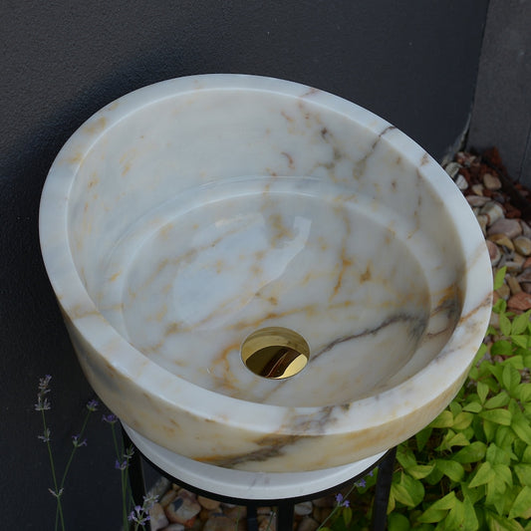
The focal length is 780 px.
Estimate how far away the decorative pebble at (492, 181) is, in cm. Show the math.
Edge pixels: (483, 182), (500, 182)
Real size ≈ 5.7 cm
Apparent size = 500 - 483 = 17 px
Distance = focal length · real size / apparent size = 780 · 5.7 / 17 = 261.5 cm
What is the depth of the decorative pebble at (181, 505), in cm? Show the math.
Edge pixels: (193, 496), (172, 522)
Real size ≈ 7.2 cm
Apparent size = √((193 - 172)² + (522 - 496)²) = 33 px
Distance = focal length · real size / apparent size = 780 · 7.2 / 33 = 170.2 cm
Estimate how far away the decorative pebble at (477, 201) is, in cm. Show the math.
Edge pixels: (466, 198), (489, 198)
Real size ≈ 7.3 cm
Apparent size = 489 - 466 = 23 px
Distance = focal length · real size / apparent size = 780 · 7.3 / 23 = 247.6 cm
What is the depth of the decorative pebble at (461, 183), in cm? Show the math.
Edge pixels: (457, 175), (466, 189)
Real size ≈ 5.1 cm
Apparent size = √((466 - 457)² + (189 - 175)²) = 17 px
Distance = focal length · real size / apparent size = 780 · 5.1 / 17 = 234.0 cm
